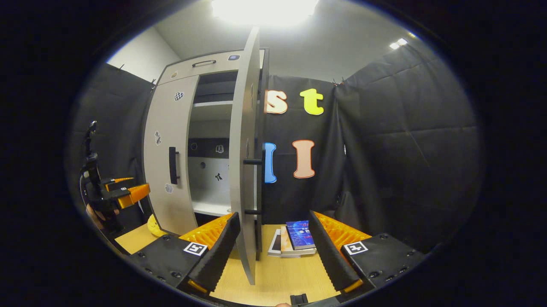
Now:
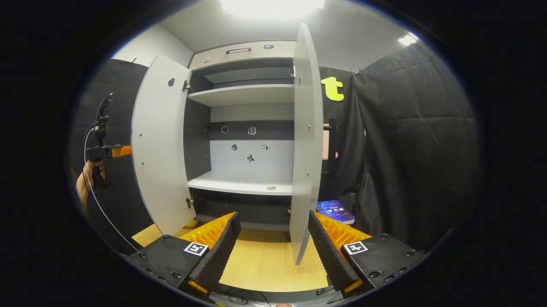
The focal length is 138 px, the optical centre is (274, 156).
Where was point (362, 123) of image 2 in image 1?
[342, 138]
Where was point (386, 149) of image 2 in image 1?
[366, 166]
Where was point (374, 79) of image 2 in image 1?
[357, 89]
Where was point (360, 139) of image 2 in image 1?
[340, 155]
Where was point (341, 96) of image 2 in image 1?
[320, 109]
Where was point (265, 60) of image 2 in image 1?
[228, 74]
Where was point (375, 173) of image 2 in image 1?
[355, 191]
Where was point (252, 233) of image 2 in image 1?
hidden
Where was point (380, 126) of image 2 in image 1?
[360, 142]
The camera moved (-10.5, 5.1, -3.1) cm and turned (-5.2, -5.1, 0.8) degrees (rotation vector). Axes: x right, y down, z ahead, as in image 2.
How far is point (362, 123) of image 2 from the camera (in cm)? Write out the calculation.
In image 1: (342, 138)
Lens distortion: too large to triangulate
Depth by eye ≈ 88.7 cm
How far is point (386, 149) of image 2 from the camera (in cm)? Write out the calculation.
In image 1: (366, 166)
Lens distortion: too large to triangulate
Depth by eye ≈ 68.1 cm
